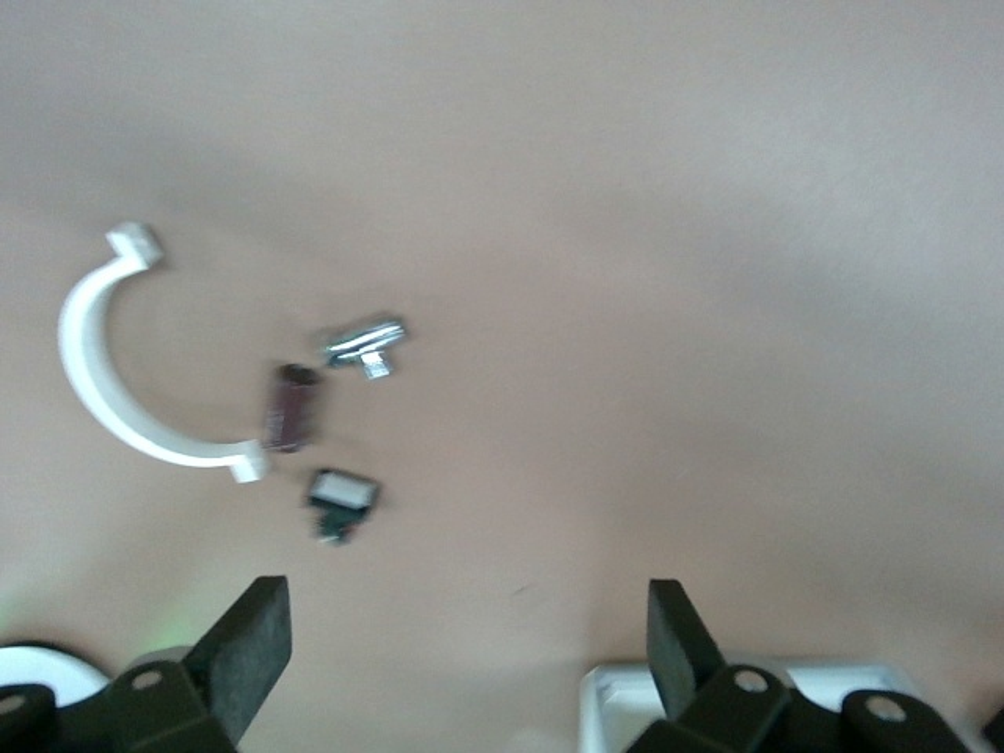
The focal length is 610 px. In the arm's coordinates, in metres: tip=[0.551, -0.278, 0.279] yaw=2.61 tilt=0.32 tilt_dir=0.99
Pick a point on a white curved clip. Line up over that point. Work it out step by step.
White curved clip: at (88, 367)
Where the gripper would land: (497, 309)
Offset right in the image ~ -0.295 m
Offset up in the image ~ -0.035 m
Image right, in the arm's axes = (cos(yaw), sin(yaw)) = (cos(2.61), sin(2.61)) = (-0.862, 0.507)
Image up, in the arm's axes = (-sin(yaw), cos(yaw)) = (-0.507, -0.862)
Move = offset right * image right + offset up * image up = -0.295 * (-0.862, 0.507) + (-0.035) * (-0.507, -0.862) = (0.272, -0.119) m
Goal = tip + move = (0.551, -0.278) + (0.272, -0.119) = (0.823, -0.397) m
Length of the move = sqrt(0.272**2 + (-0.119)**2) = 0.297 m
Lined up before moving (within 0.02 m)? 0.297 >= 0.02, so no
